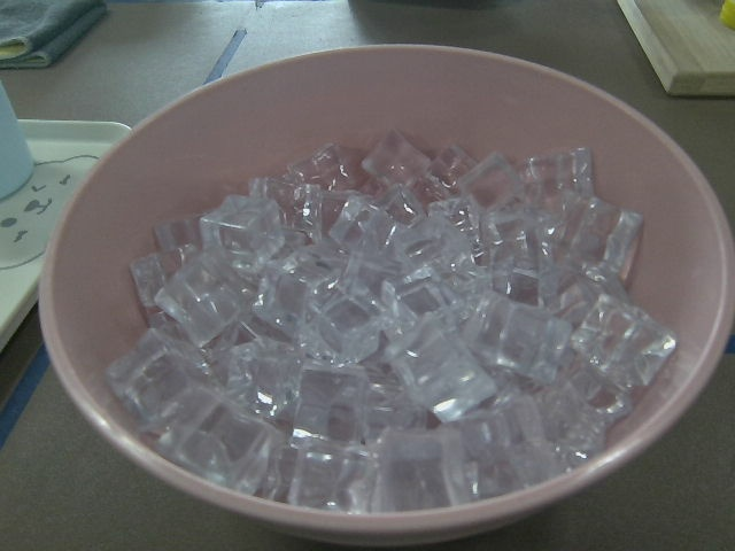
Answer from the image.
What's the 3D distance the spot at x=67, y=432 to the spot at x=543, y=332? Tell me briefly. Approximately 0.197 m.
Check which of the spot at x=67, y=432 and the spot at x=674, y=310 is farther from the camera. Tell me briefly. the spot at x=67, y=432
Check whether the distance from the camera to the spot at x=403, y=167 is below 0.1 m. no
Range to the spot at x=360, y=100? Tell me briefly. The spot at x=360, y=100 sits about 0.244 m away.
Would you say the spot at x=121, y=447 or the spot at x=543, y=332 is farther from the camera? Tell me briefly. The more distant is the spot at x=543, y=332.
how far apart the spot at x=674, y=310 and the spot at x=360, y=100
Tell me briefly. About 0.156 m.
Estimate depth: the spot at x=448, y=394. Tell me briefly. Somewhere near 0.158 m.
